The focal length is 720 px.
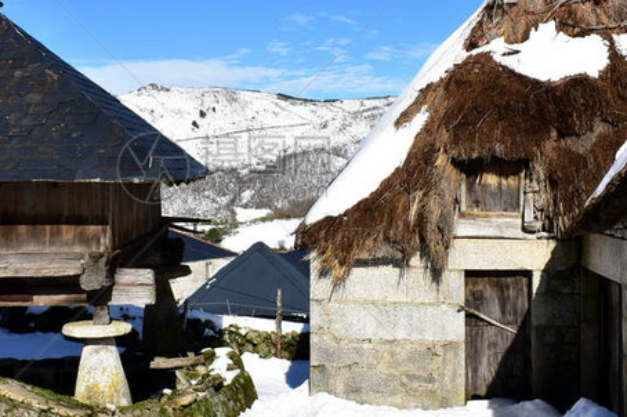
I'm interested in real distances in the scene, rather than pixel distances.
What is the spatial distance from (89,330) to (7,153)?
7.52 ft

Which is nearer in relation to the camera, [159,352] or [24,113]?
[24,113]

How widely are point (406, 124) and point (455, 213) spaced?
1386mm

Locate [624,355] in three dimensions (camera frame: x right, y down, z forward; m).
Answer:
(3.04, 1.44, 7.69)

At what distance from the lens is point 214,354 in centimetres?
1240

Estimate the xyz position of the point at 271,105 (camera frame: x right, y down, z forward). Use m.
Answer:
(-3.88, -9.36, 65.42)

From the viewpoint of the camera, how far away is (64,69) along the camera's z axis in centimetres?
976

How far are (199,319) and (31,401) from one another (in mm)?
7296

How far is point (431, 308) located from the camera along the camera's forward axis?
9.36 m

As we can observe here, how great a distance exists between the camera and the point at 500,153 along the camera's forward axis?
924cm

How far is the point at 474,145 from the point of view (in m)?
9.26

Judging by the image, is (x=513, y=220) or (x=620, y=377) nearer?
(x=620, y=377)

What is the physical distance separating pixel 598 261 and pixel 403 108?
11.3ft

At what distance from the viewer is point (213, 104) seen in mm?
62398

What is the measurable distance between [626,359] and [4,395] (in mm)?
6510

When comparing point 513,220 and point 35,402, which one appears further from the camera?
point 513,220

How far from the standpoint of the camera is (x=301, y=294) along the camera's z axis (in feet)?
51.8

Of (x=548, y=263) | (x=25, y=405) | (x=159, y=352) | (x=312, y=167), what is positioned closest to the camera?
(x=25, y=405)

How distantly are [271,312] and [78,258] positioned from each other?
25.6ft

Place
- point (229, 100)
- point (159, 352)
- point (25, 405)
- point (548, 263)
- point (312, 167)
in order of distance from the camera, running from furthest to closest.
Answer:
1. point (229, 100)
2. point (312, 167)
3. point (159, 352)
4. point (548, 263)
5. point (25, 405)

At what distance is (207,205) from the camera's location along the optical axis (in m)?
44.1

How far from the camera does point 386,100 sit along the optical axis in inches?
2670

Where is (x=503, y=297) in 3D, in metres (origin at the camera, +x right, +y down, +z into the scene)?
(2.38, 1.12, 9.69)
